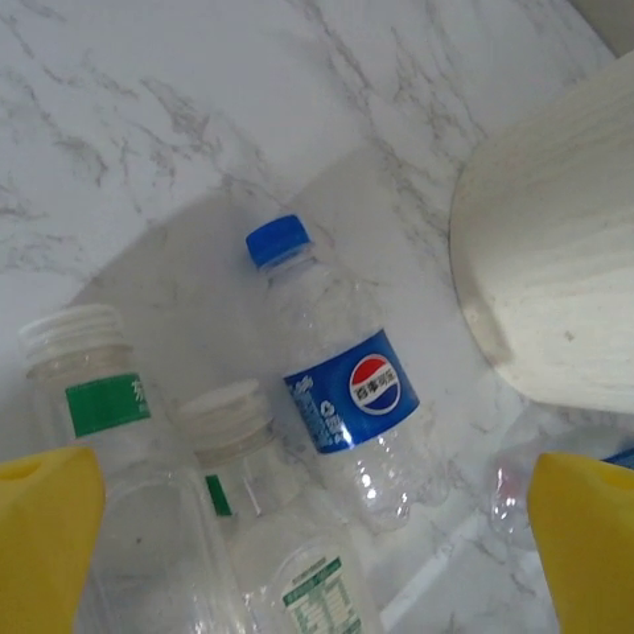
**Question:** What does the blue-capped bottle at pixel (345,377) measure across, in millimeters? Leave out the unit.
**Answer:** 54

**Question:** What does the green label at pixel (105,403) measure across, in millimeters? Leave out the unit.
**Answer:** 18

**Question:** I'd like the real length of the green label at pixel (105,403), please. (Unit: millimeters) Leave out the unit.
**Answer:** 26

**Question:** What's the real length of the blue-capped bottle at pixel (345,377), longest dimension, in millimeters? Leave out the unit.
**Answer:** 157

**Question:** Could you estimate how far the white-capped bottle at pixel (160,577) is from the camera, in millimeters? Leave out the unit.
**Answer:** 181

